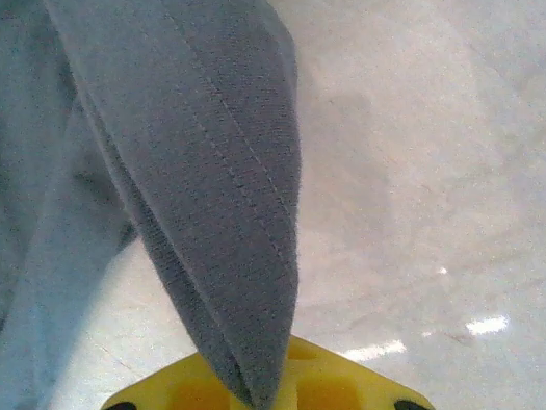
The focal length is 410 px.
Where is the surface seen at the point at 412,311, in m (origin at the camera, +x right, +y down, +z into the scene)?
(0.069, 0.053, 0.204)

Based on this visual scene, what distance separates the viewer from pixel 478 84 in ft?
0.588

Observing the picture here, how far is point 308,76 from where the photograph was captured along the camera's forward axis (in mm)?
189

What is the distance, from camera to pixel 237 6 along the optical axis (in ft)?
0.570

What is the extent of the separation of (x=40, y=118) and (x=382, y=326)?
0.210 metres

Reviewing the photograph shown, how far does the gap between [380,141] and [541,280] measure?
9.9 cm

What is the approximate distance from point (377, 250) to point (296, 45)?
10.4 centimetres

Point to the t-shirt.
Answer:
(208,139)

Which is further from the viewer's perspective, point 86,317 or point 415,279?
point 86,317

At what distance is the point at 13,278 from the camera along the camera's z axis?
0.774 feet

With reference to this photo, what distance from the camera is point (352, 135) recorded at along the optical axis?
19.1 cm

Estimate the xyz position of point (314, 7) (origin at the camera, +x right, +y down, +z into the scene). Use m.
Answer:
(0.019, -0.088, 0.182)

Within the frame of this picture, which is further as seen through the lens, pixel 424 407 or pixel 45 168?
pixel 45 168

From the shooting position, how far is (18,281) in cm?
23.4

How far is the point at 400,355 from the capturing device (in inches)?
8.24

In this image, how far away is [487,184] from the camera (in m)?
0.187

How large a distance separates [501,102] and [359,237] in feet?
0.281

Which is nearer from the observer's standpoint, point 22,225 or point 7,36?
point 7,36
